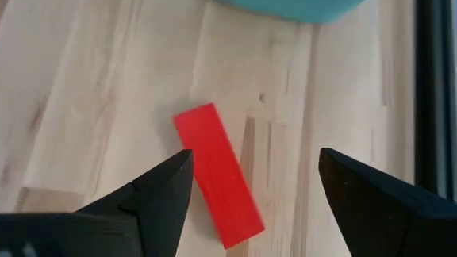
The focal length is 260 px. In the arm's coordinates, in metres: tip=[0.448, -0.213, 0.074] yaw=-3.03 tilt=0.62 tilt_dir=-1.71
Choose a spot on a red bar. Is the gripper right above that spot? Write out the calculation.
Red bar: pixel (218, 177)
Where the gripper would land: (235, 164)
Offset right in the image ~ -0.011 m
Offset up in the image ~ -0.008 m
Image right, in the arm's axes = (cos(yaw), sin(yaw)) = (cos(-3.03), sin(-3.03)) = (-0.994, -0.111)
Image up, in the arm's axes = (-sin(yaw), cos(yaw)) = (0.111, -0.994)
Move = offset right * image right + offset up * image up = -0.011 * (-0.994, -0.111) + (-0.008) * (0.111, -0.994) = (0.010, 0.009) m
New position = tip + move = (0.448, -0.213) + (0.010, 0.009) = (0.458, -0.204) m
Length of the move = sqrt(0.010**2 + 0.009**2) = 0.013 m
Lined up (within 0.02 m)? 0.013 < 0.02, so yes
